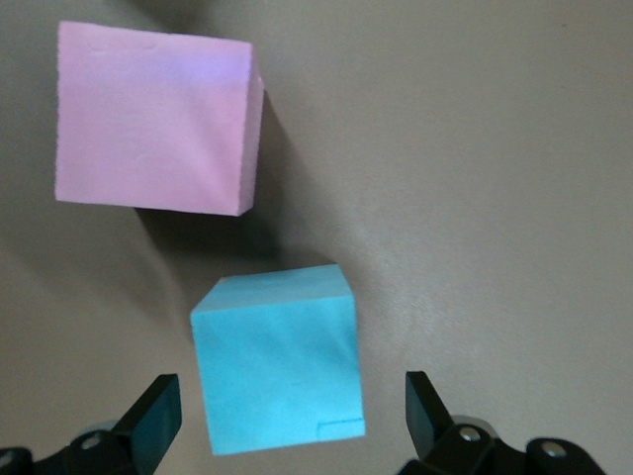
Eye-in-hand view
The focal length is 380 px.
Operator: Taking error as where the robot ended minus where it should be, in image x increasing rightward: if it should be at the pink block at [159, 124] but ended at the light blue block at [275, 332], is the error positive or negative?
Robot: positive
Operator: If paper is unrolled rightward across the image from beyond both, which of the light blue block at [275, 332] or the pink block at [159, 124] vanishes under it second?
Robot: the light blue block
